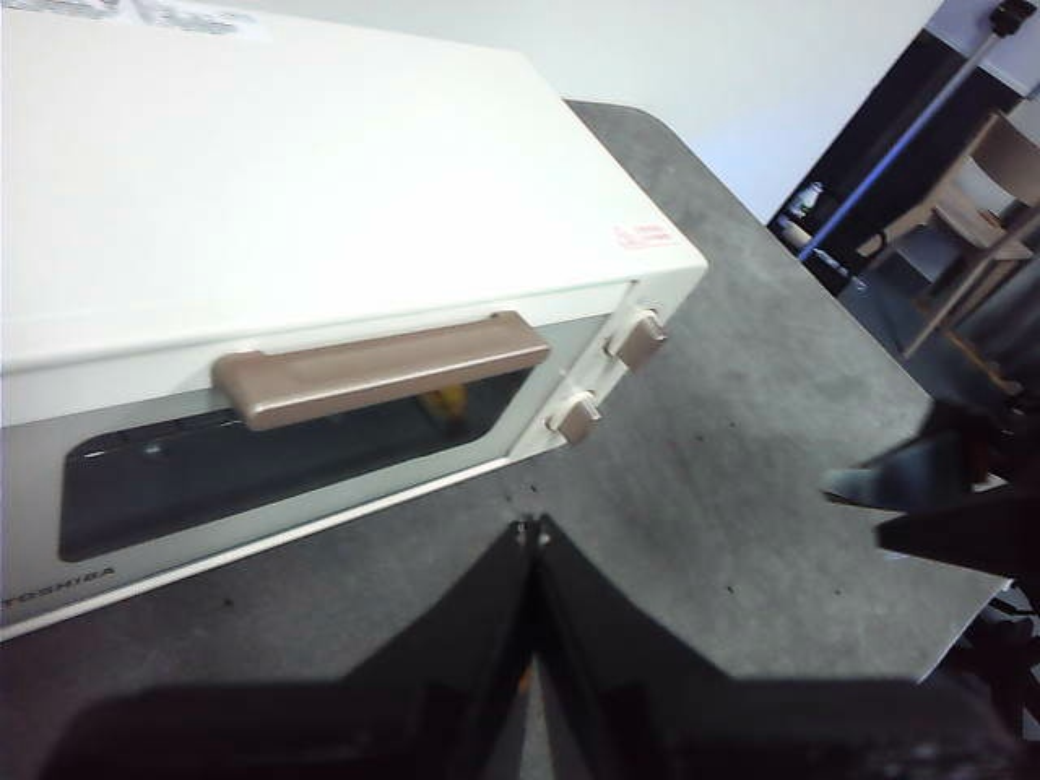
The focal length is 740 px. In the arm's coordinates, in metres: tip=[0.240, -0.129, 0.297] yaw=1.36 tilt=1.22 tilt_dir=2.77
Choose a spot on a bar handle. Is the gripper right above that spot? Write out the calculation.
Bar handle: at (382, 369)
Where the gripper would land: below the picture
Error right in the picture ≈ -0.023 m
Error up in the picture ≈ 0.134 m
Picture right, in the arm's axes = (cos(yaw), sin(yaw)) = (cos(1.36), sin(1.36)) = (0.209, 0.978)
Picture up, in the arm's axes = (-sin(yaw), cos(yaw)) = (-0.978, 0.209)
Move = error right · picture right + error up · picture up = -0.023 · (0.209, 0.978) + 0.134 · (-0.978, 0.209) = (-0.136, 0.006) m
Target = tip + move = (0.240, -0.129) + (-0.136, 0.006) = (0.104, -0.123) m
Distance to move = √((-0.136)² + 0.006²) = 0.136 m
Lined up (within 0.02 m)? 0.136 ≥ 0.02, so no
